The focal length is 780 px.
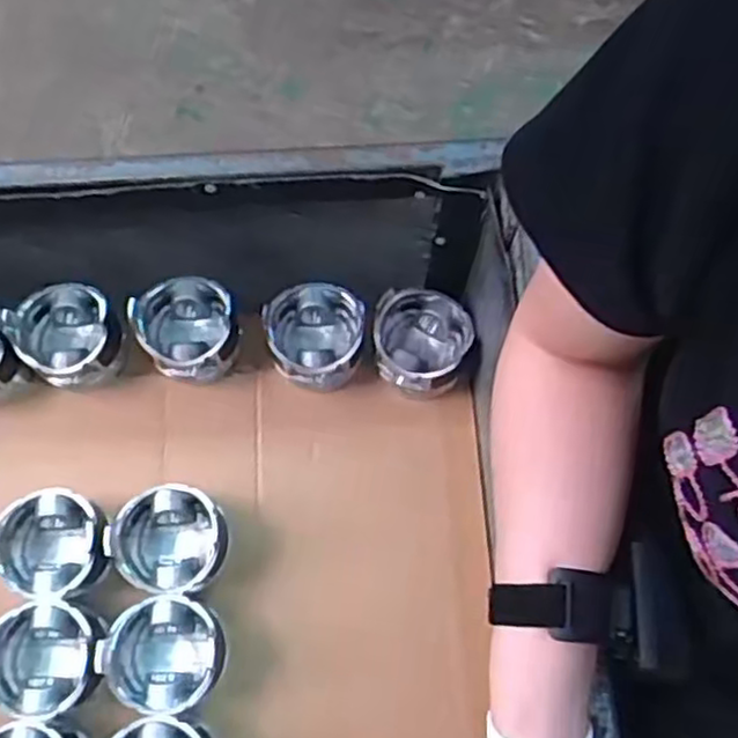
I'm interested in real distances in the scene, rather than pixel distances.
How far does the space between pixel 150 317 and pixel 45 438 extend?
14.5cm

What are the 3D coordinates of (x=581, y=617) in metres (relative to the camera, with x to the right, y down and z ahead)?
(0.107, 0.125, 0.395)

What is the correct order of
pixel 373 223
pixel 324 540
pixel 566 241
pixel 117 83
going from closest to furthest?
pixel 566 241
pixel 373 223
pixel 324 540
pixel 117 83

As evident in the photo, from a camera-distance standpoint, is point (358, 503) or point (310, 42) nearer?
point (358, 503)

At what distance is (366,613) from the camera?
2.190ft

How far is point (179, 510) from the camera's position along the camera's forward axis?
0.651m

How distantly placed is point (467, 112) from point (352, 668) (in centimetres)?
102.2

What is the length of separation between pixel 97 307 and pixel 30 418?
120mm

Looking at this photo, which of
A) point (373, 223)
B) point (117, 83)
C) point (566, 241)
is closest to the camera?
point (566, 241)

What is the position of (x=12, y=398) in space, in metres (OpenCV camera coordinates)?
(-0.329, 0.027, 0.717)

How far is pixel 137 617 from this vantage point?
0.630 metres

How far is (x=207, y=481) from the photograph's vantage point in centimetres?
69.8

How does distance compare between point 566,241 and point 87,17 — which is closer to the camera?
point 566,241

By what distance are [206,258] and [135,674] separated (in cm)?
34.9

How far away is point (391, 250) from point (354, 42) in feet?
3.101

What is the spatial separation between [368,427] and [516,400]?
0.965 ft

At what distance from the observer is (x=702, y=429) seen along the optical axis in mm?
279

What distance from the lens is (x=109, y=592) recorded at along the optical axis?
2.165 feet

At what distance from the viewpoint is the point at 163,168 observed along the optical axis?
1.780ft

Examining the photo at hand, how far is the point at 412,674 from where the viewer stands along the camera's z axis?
65.1 cm

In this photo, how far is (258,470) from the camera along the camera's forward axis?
700mm

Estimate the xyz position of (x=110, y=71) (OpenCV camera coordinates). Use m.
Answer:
(-0.449, -0.517, 1.344)
